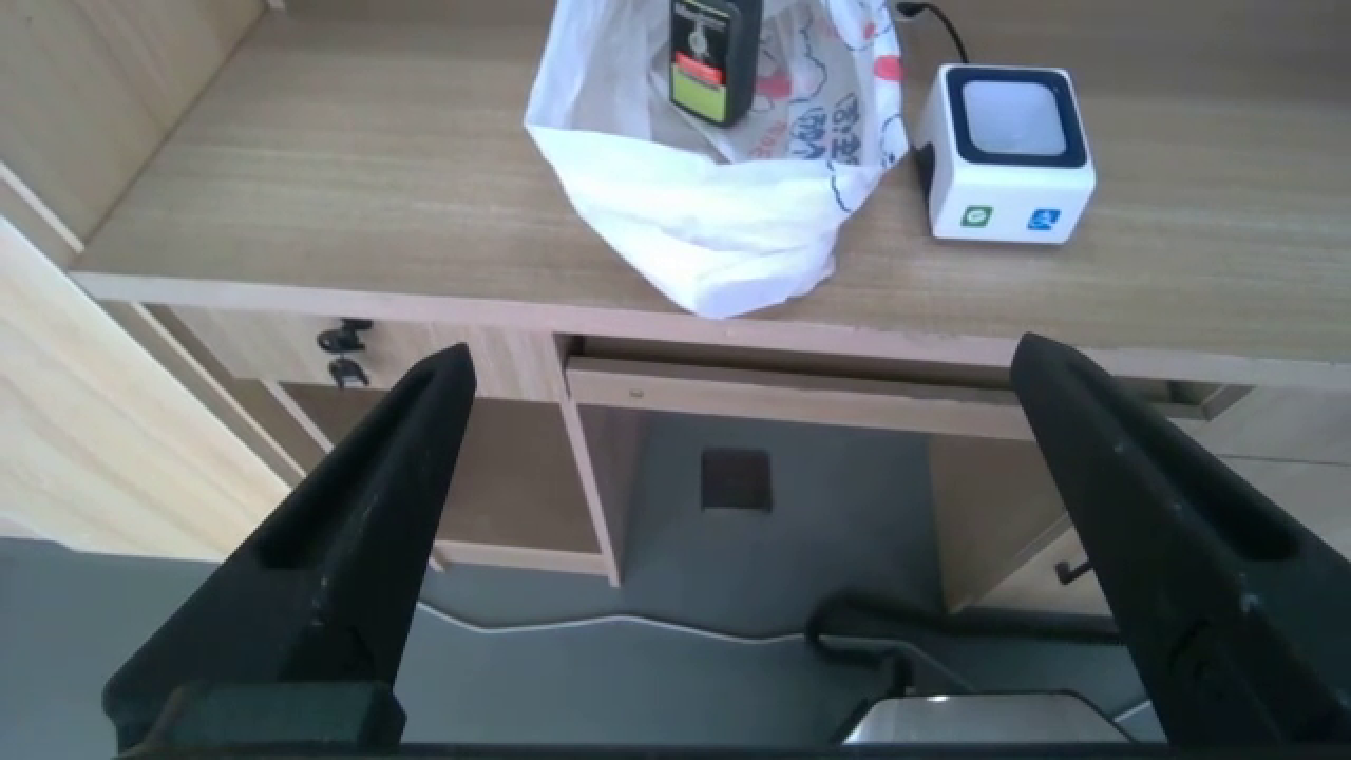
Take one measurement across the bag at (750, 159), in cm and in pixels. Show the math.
Physical size ≈ 22.0 cm
Edges: (547, 159), (898, 159)
Size in pixels = 898 - 547 = 351 px
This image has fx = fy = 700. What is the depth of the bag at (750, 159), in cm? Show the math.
Distance = focal length × physical size / size in pixels = 700 × 22.0 / 351 = 43.9 cm
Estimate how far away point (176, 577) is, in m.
1.11
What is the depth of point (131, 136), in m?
0.51
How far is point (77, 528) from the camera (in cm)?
101.1
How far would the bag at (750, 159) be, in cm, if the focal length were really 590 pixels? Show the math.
Distance = focal length × physical size / size in pixels = 590 × 22.0 / 351 = 37.0 cm
